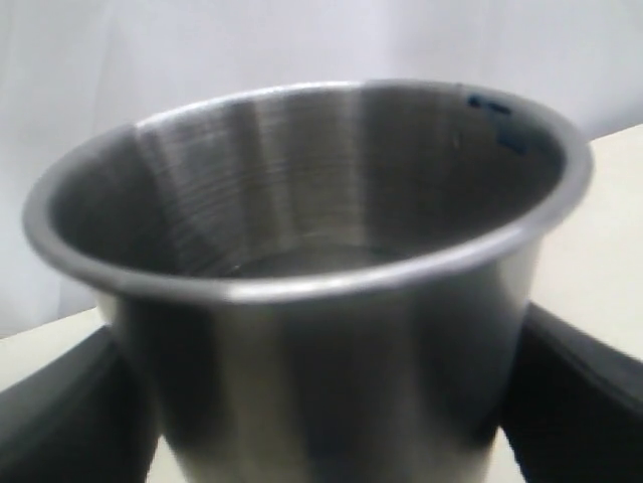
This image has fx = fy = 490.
Input: is point x=121, y=52 more distant from the lens than point x=218, y=397
Return a boolean.
Output: True
Input: Check whether the distance from the camera to point x=151, y=43 exceeds 70 cm. Return a boolean.
Output: False
Input: Looking at this photo, would you say point x=391, y=445 is nearer to the camera than point x=348, y=176? Return a boolean.
Output: True
Input: Estimate the camera's range to point x=432, y=415. Roughly is fine.
Output: Roughly 7 cm.
Input: depth of point x=282, y=424
Roughly is fine.
Output: Roughly 7 cm.
